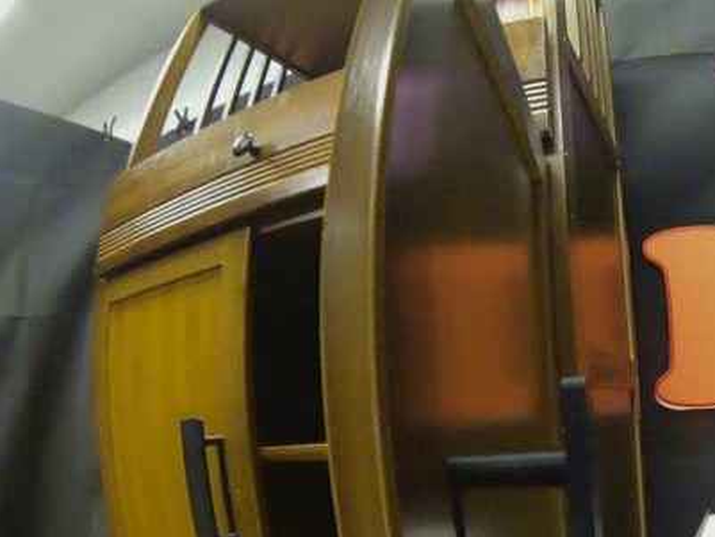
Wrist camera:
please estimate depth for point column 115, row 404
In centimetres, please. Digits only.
62.0
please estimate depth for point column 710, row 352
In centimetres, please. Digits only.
70.5
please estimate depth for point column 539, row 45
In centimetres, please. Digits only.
43.3
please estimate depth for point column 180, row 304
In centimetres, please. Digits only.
58.5
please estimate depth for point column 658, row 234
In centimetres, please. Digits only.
79.9
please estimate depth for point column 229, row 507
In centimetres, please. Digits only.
49.4
